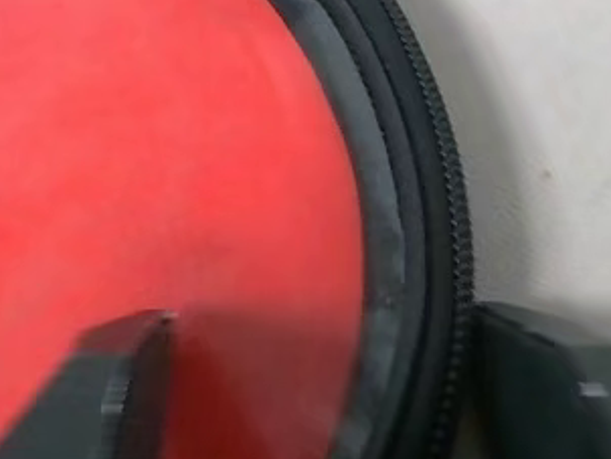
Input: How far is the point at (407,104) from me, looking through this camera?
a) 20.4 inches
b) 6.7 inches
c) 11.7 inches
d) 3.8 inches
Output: d) 3.8 inches
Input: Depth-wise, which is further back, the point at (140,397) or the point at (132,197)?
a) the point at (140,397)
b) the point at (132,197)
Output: b) the point at (132,197)
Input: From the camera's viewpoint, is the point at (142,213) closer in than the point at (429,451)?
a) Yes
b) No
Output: b) No
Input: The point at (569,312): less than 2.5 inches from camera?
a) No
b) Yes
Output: a) No
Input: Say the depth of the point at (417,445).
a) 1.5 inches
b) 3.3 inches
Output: b) 3.3 inches
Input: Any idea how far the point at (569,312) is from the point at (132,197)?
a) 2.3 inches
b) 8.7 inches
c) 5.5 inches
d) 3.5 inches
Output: a) 2.3 inches
